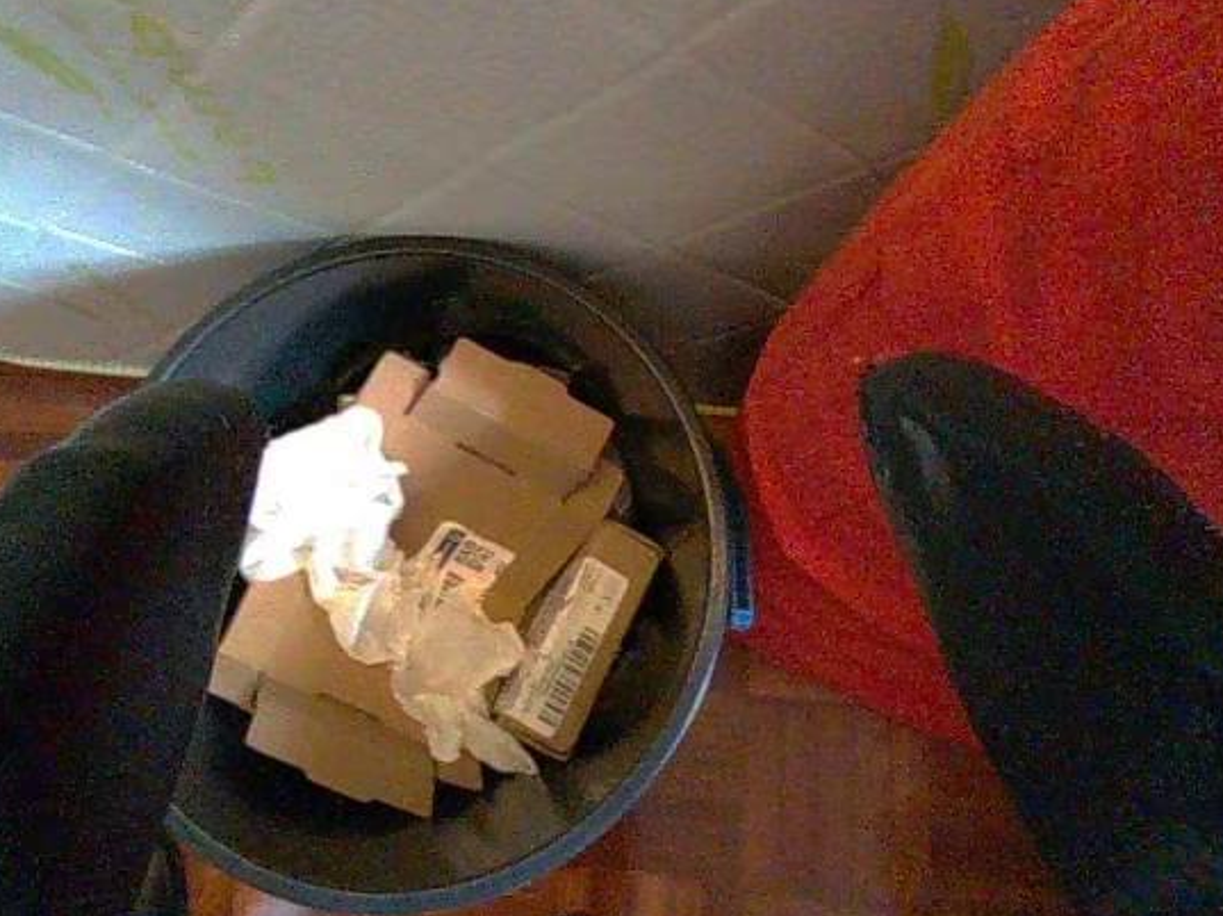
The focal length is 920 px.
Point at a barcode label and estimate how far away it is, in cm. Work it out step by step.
Position in the image: (581, 641)
Endpoints: (524, 728), (600, 562)
Size in the image = sqrt((600 - 524)^2 + (728 - 562)^2) = 183 px
Actual size ≈ 9.7 cm
Distance = focal length * actual size / size in the image = 920 * 9.7 / 183 = 48.8 cm
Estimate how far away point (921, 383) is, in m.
0.090
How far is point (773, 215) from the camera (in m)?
0.379
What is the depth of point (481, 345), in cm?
53.1
